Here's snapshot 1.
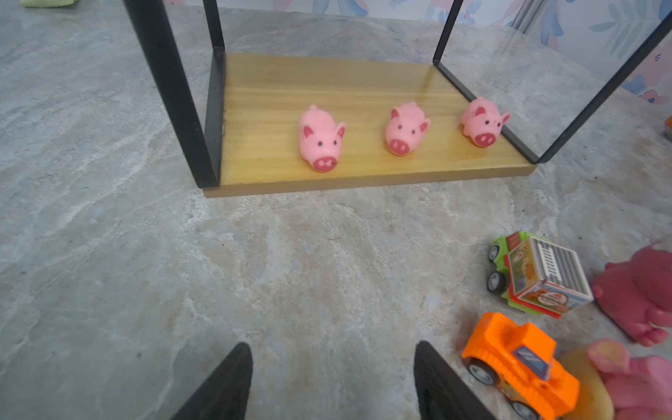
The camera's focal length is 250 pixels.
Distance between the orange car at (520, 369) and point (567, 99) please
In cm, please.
I get 43.3 cm.
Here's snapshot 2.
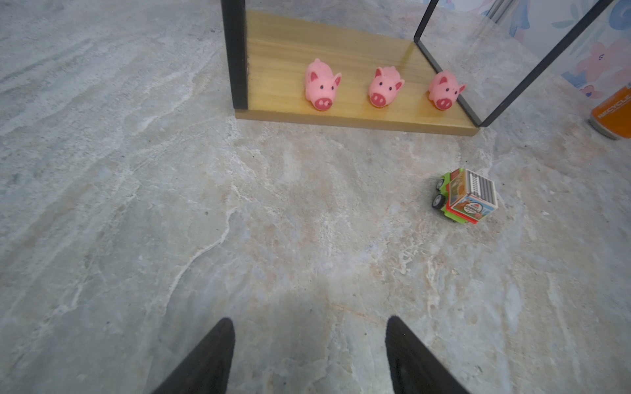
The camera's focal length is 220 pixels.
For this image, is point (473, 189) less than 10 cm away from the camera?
No
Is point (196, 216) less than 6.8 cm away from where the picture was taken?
No
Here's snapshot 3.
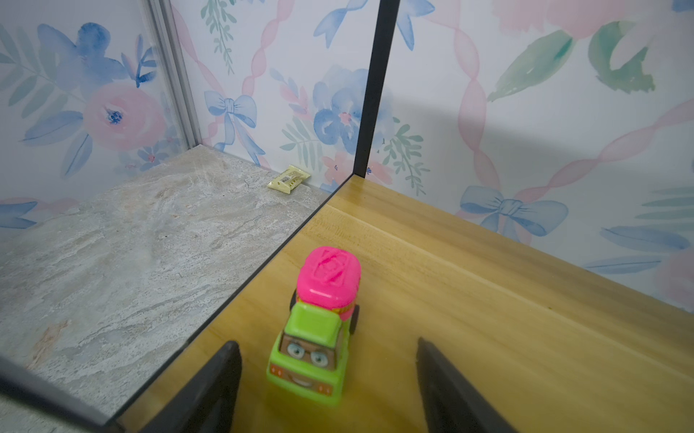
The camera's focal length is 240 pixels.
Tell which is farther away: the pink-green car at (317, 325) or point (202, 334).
Point (202, 334) is the more distant one.
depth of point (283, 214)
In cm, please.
Its depth is about 44.0 cm.
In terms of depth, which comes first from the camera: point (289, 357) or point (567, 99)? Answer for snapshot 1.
Point (289, 357) is the nearer one.
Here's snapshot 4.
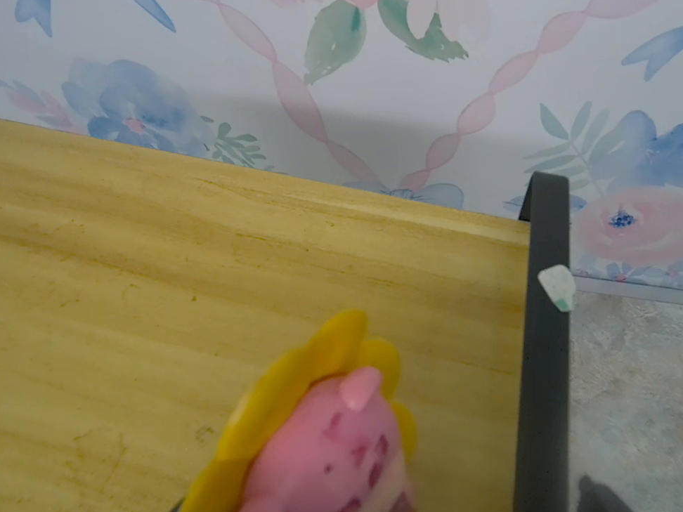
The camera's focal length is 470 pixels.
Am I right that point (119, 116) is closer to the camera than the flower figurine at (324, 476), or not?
No
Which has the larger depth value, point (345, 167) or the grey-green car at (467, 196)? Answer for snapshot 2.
It's point (345, 167).
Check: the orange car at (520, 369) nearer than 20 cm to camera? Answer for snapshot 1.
Yes
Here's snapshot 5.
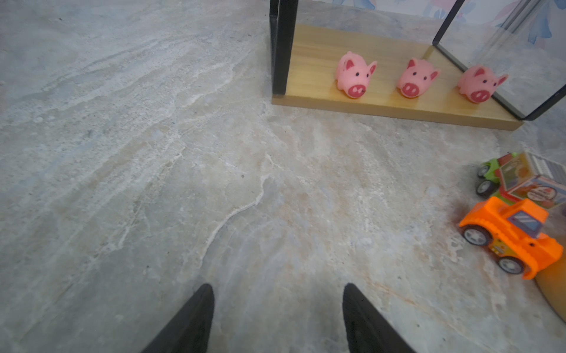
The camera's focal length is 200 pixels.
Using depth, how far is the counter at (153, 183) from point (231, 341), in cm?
10.1 cm or so.
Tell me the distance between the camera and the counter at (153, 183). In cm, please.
Around 13.4 cm.
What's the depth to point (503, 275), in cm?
12.8 cm or so.
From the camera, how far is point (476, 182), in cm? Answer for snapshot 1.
I'd estimate 22.8 cm.
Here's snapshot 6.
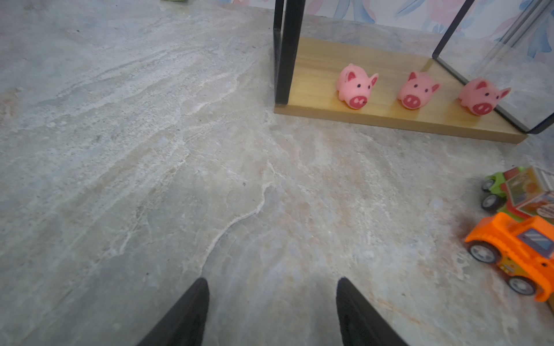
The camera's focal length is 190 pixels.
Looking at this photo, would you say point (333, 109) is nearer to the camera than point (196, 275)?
No
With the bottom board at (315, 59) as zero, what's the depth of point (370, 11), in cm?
22.4 cm, approximately.
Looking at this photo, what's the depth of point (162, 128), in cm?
Point (162, 128) sits about 16.9 cm away.
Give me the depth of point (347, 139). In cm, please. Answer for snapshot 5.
Roughly 18.7 cm from the viewpoint.
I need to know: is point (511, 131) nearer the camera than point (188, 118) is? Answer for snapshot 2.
No
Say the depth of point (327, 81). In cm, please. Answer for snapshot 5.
Its depth is about 22.1 cm.
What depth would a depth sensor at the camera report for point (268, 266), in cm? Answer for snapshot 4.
Approximately 17.4 cm.
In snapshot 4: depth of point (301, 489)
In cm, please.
Point (301, 489) sits about 8.4 cm away.
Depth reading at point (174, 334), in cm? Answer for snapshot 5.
6.4 cm.
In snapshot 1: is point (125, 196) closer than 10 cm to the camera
No
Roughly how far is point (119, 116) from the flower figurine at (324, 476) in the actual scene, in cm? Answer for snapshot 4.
Close to 55.1 cm.
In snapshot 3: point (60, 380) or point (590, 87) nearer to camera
Point (60, 380) sits closer.
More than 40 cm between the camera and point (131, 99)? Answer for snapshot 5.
No
